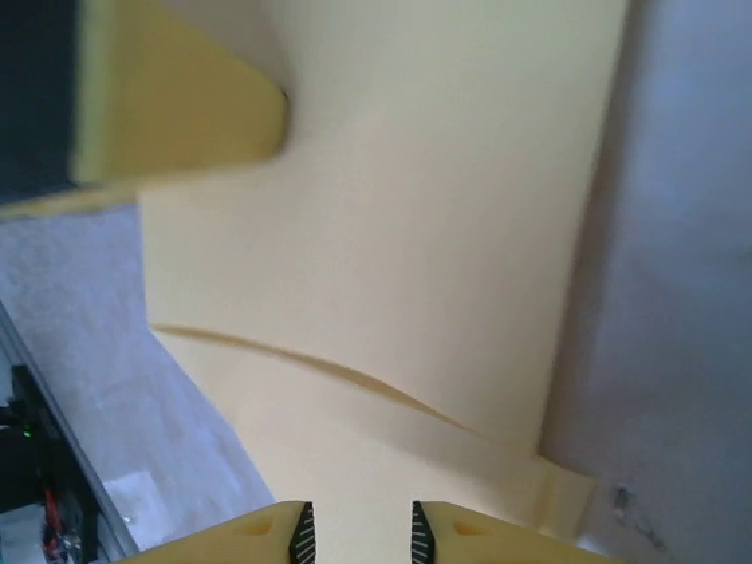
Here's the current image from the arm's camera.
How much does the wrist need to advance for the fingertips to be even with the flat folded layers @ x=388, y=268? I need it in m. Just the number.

0.046

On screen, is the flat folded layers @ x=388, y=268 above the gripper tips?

yes

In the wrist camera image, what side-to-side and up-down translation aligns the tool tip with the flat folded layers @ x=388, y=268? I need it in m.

0.006 to the right / 0.032 up

